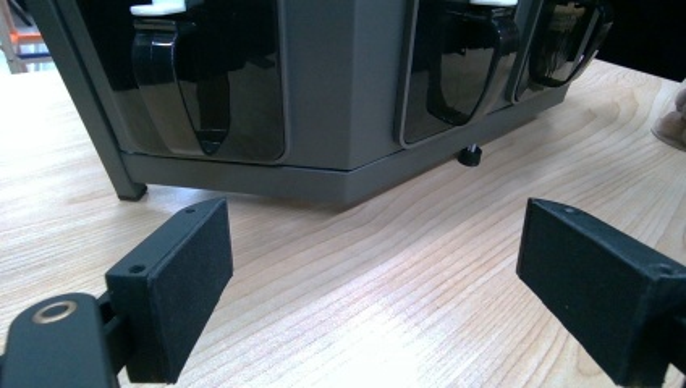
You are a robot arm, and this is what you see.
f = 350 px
<question>Looking at this photo, is pixel column 622, row 156 or pixel column 165, row 217 farther from where the picture was taken?</question>
<answer>Pixel column 622, row 156.</answer>
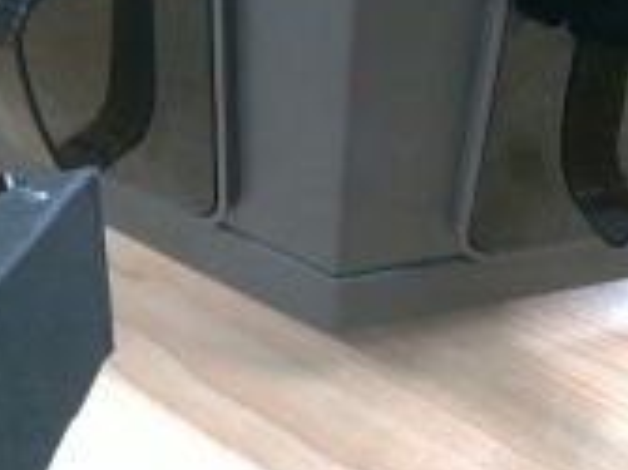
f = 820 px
<question>Looking at this photo, is pixel column 141, row 392 or pixel column 65, row 99 farther from where the picture was taken?</question>
<answer>Pixel column 141, row 392.</answer>
